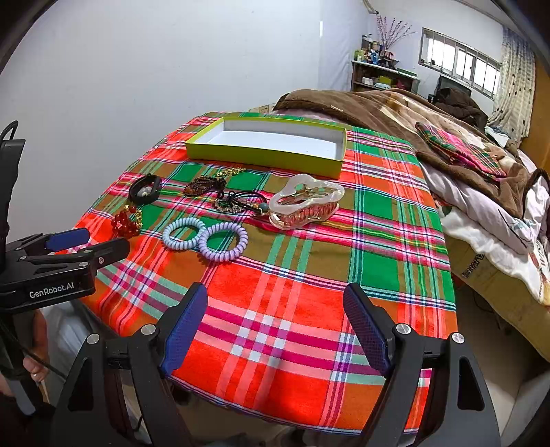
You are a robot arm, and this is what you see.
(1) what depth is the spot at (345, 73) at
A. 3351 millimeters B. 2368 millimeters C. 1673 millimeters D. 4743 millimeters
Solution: C
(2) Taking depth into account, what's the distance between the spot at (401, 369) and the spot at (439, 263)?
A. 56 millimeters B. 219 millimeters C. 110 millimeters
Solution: B
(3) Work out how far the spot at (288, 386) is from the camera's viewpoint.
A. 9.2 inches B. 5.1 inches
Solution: B
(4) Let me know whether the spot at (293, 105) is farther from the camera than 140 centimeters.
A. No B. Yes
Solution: A
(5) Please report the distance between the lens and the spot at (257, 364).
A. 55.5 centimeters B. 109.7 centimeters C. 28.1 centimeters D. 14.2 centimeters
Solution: D
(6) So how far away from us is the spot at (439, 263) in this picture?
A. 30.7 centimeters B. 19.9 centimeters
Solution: B
